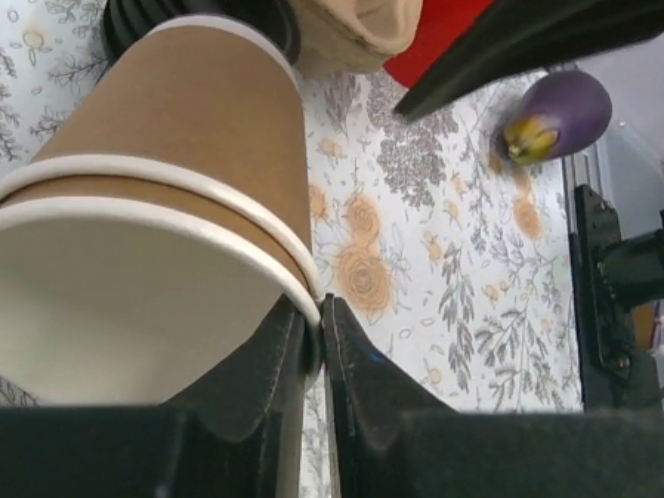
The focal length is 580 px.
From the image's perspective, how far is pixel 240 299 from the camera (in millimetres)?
151

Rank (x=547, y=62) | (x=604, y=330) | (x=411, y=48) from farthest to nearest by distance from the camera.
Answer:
(x=604, y=330)
(x=411, y=48)
(x=547, y=62)

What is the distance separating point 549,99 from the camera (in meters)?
0.492

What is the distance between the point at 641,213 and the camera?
686mm

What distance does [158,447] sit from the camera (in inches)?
1.26

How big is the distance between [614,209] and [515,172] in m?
0.183

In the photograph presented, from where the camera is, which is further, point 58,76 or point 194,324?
point 58,76

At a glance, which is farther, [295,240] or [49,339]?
[49,339]

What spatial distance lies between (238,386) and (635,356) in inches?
21.29

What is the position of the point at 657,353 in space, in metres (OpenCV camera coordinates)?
(0.323, 0.104, 0.581)

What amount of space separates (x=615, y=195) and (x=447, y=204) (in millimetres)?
320

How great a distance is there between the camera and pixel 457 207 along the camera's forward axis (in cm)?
44.5

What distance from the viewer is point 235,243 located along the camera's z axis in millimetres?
110

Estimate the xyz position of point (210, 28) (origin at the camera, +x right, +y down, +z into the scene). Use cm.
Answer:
(-3.7, -6.7, 17.3)

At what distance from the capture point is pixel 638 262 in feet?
1.693

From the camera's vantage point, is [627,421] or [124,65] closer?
[627,421]

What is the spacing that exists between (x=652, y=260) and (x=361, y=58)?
33.6 cm

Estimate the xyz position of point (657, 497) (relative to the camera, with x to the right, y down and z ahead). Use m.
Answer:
(0.017, 0.013, 0.031)

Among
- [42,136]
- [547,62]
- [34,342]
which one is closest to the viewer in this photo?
[34,342]

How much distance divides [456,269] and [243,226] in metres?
0.320

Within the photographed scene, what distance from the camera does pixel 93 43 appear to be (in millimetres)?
288

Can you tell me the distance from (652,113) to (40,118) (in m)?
0.747

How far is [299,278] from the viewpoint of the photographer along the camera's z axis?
125 mm
